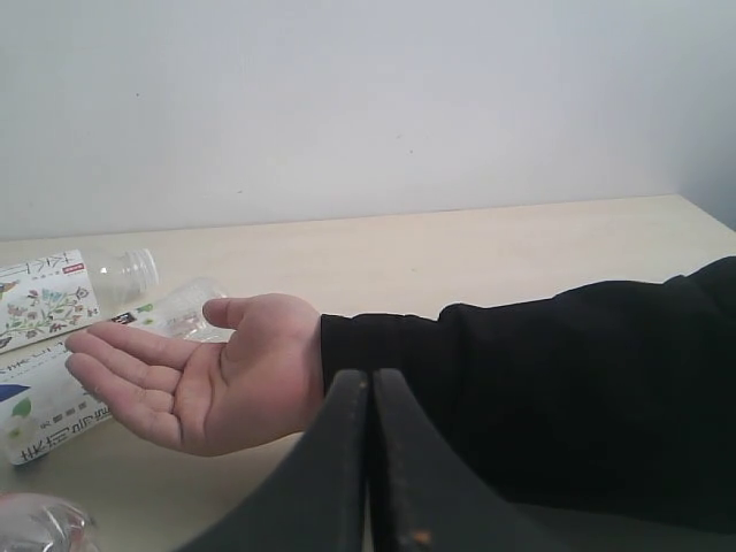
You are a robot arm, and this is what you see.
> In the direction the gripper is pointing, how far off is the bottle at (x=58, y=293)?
32.1 cm.
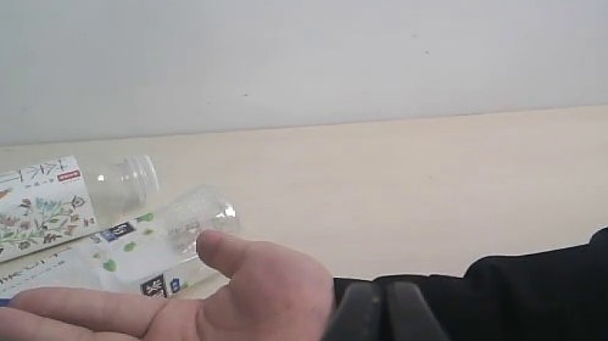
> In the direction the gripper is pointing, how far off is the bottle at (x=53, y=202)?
32.2 cm.
